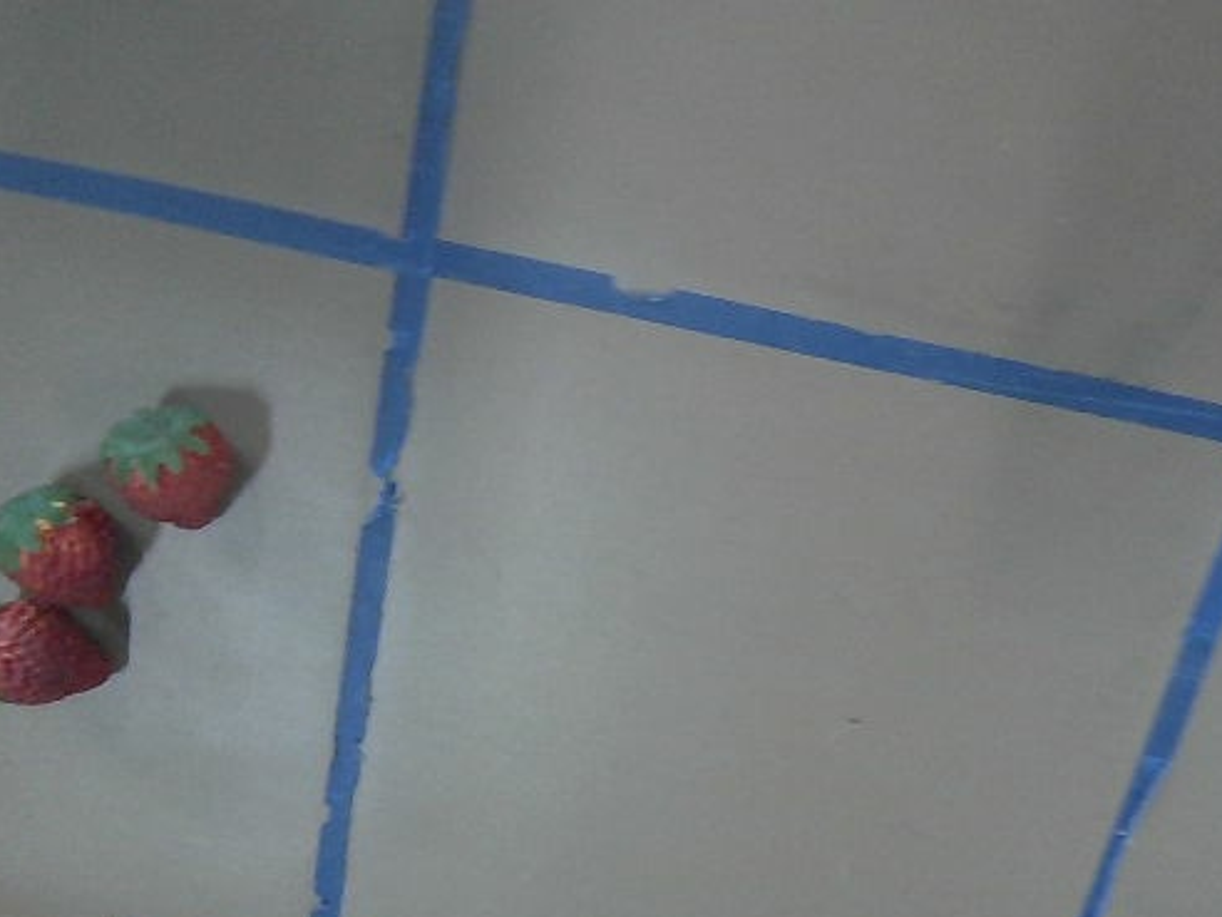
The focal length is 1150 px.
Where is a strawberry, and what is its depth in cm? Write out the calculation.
Pixel: (167, 458)
Edges: (137, 414), (211, 520)
Size in pixels = √((211 - 137)² + (520 - 414)²) = 129 px
Physical size ≈ 3.3 cm
Depth = focal length × physical size / size in pixels = 1150 × 3.3 / 129 = 29.4 cm
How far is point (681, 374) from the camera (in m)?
0.32
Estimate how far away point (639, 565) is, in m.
0.34
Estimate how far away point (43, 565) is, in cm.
31.0
